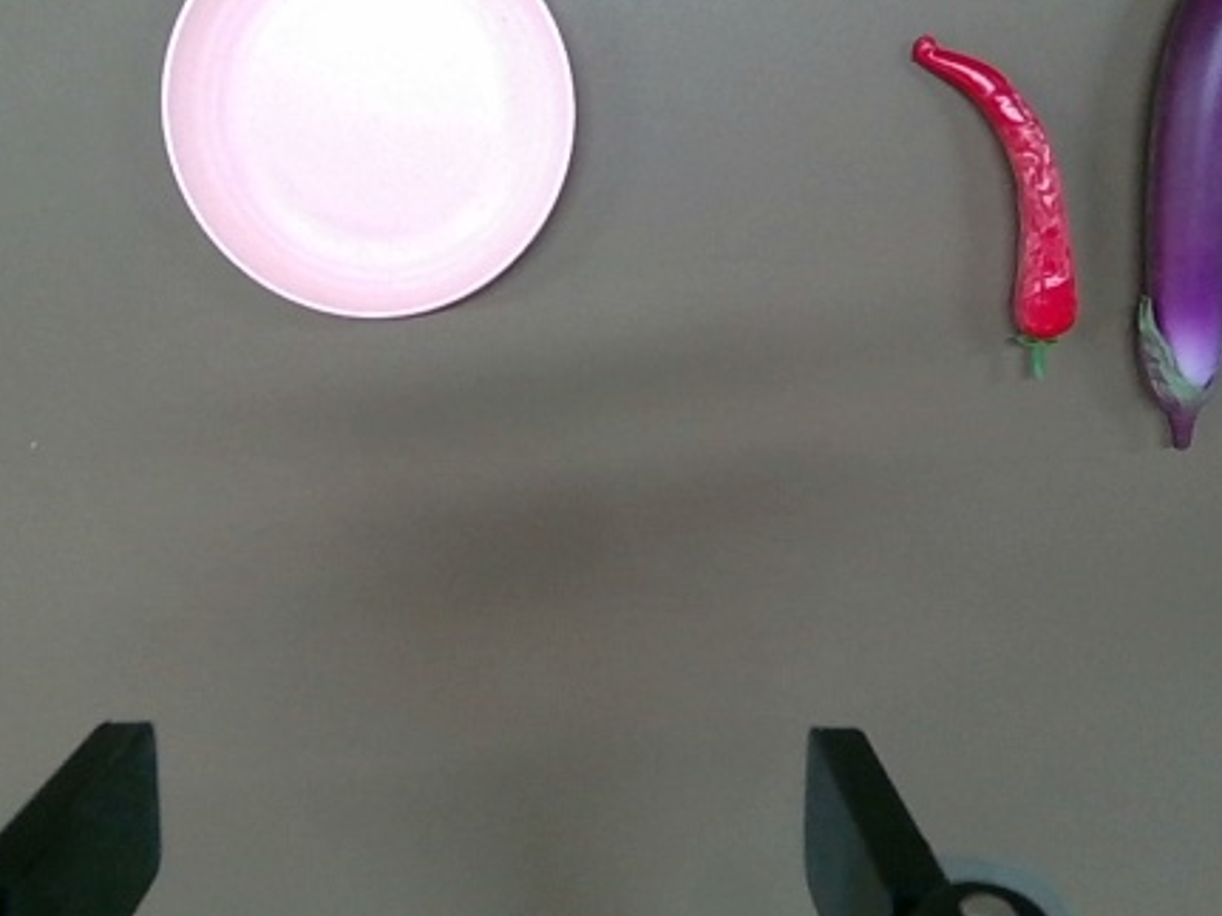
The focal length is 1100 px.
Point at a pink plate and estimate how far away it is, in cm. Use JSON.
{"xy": [367, 75], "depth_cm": 53.3}
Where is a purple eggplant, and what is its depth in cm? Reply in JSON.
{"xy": [1212, 46], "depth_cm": 50.3}
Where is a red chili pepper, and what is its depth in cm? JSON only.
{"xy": [1047, 273], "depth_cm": 53.6}
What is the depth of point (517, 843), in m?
0.620
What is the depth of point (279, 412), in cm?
57.6
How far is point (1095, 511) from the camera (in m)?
0.579
